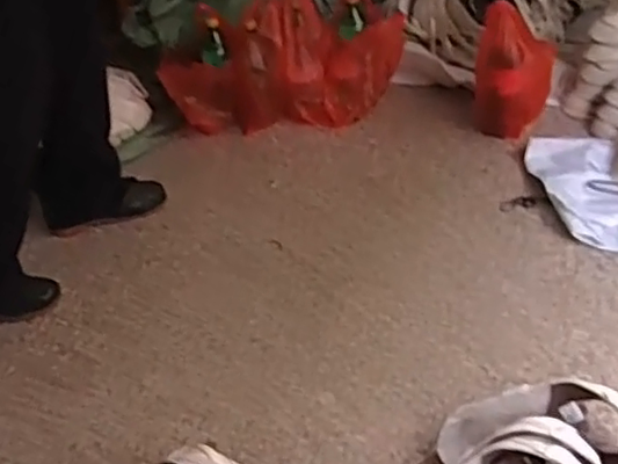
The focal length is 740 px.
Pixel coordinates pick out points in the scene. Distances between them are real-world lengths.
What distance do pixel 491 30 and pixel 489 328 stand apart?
0.65 metres

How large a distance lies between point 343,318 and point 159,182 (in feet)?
1.87

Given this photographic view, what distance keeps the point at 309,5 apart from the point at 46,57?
68.0 cm

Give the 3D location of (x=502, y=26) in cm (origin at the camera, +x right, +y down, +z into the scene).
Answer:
(38.1, -40.5, 147.6)

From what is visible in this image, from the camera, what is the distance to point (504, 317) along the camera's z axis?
3.850 feet

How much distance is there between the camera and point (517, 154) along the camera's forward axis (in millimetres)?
1522

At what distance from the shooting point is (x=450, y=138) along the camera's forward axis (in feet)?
5.30

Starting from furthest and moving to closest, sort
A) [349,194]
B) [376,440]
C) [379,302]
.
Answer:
1. [349,194]
2. [379,302]
3. [376,440]

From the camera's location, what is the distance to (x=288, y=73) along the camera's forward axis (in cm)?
168.6

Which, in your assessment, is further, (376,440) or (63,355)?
(63,355)

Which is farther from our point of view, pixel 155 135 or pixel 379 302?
pixel 155 135

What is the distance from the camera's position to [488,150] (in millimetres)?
1555

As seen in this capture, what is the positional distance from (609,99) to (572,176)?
0.860 ft

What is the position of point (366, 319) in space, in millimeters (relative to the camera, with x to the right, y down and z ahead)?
(93, 141, 1191)

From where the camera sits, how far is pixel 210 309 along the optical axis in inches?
48.94

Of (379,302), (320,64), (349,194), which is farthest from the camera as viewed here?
(320,64)

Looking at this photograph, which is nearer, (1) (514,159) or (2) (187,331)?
(2) (187,331)

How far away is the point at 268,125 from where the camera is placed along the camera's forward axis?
1724 millimetres

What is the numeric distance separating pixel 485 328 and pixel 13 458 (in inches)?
28.18

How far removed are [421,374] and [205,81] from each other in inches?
35.72

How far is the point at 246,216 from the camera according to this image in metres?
1.46

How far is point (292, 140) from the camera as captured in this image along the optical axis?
5.515ft

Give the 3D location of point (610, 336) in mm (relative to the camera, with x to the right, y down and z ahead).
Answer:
(453, 158, 1115)
